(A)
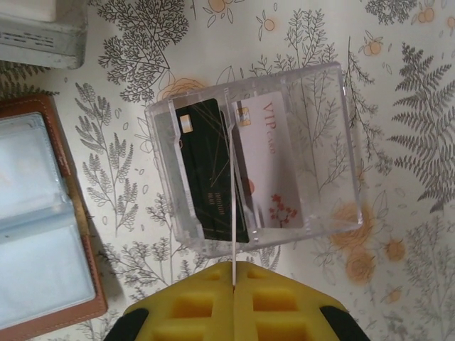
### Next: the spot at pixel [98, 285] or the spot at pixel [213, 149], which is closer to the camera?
The spot at pixel [213, 149]

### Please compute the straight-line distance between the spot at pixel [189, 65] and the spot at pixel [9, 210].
6.1 inches

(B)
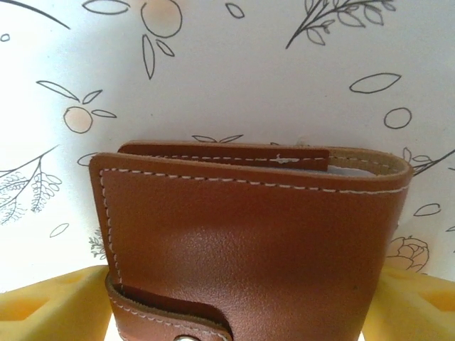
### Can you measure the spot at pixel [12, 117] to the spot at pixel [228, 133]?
2.5 inches

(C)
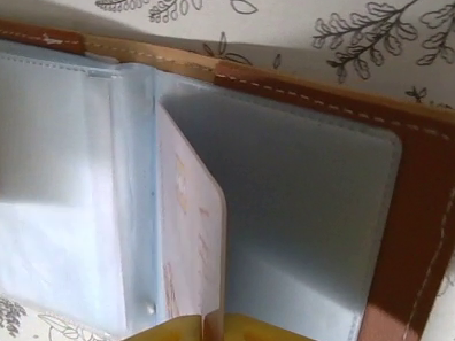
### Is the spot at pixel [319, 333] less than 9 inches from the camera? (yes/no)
Yes

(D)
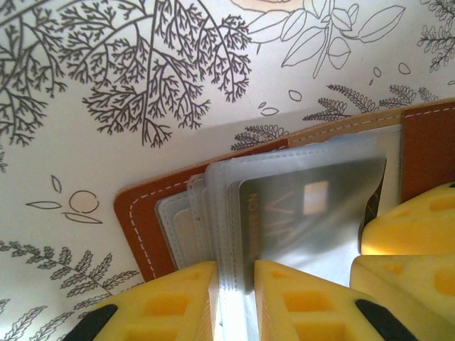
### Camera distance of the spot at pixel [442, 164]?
4.3 inches

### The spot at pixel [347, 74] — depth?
3.7 inches

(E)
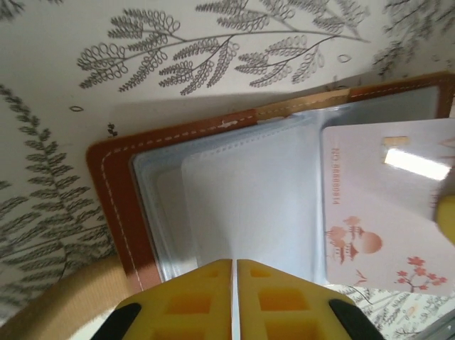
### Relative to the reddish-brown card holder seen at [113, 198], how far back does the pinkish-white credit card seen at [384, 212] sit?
1.1 inches

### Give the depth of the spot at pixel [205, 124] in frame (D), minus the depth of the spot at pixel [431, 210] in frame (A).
-7.0 inches

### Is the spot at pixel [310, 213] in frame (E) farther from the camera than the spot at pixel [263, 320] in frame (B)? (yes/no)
Yes

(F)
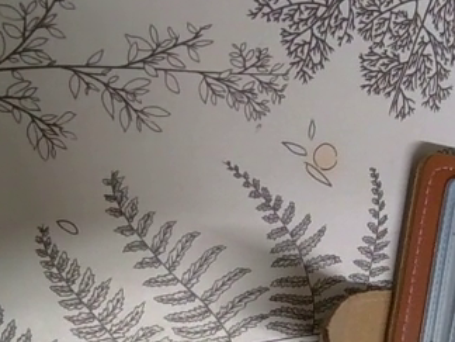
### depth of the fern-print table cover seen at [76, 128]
4.9 inches

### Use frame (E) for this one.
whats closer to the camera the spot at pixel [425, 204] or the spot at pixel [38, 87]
The spot at pixel [38, 87]

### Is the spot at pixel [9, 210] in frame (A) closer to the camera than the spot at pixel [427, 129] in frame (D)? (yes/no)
No

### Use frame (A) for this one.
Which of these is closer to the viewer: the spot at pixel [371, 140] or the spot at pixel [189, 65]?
The spot at pixel [189, 65]

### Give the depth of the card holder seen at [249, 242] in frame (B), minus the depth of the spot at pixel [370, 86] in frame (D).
-1.3 inches

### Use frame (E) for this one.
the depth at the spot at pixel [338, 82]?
4.6 inches

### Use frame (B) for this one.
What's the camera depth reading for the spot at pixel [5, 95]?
3.0 inches

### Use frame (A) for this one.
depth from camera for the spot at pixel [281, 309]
2.8 inches

